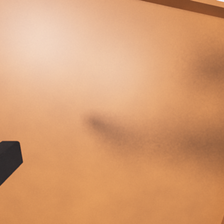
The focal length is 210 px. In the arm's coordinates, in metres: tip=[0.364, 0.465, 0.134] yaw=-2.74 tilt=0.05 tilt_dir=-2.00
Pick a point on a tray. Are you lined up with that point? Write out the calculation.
Tray: pixel (130, 108)
Going straight down, the gripper lands at: (129, 114)
Error right in the picture ~ 0.001 m
Error up in the picture ~ 0.005 m
Picture right, in the arm's axes = (cos(yaw), sin(yaw)) = (cos(-2.74), sin(-2.74)) = (-0.920, -0.391)
Picture up, in the arm's axes = (-sin(yaw), cos(yaw)) = (0.391, -0.920)
Move = error right * picture right + error up * picture up = 0.001 * (-0.920, -0.391) + 0.005 * (0.391, -0.920) = (0.001, -0.005) m
Target = tip + move = (0.364, 0.465) + (0.001, -0.005) = (0.365, 0.460) m
Distance to move = sqrt(0.001**2 + (-0.005)**2) = 0.005 m
Lined up (within 0.02 m)? 0.005 < 0.02, so yes
